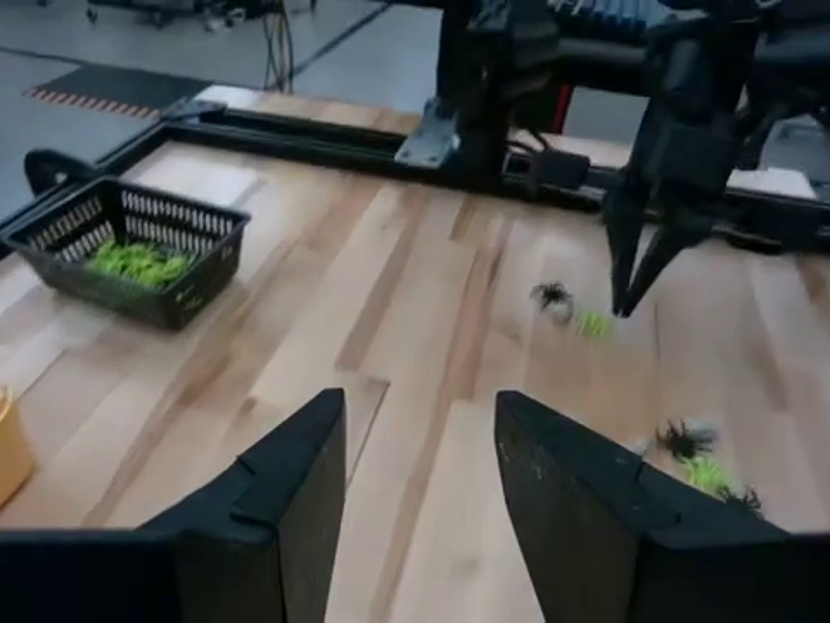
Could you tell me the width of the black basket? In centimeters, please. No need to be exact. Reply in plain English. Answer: The black basket: about 16 cm.
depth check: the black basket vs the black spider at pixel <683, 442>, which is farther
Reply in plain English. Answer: The black basket, by depth.
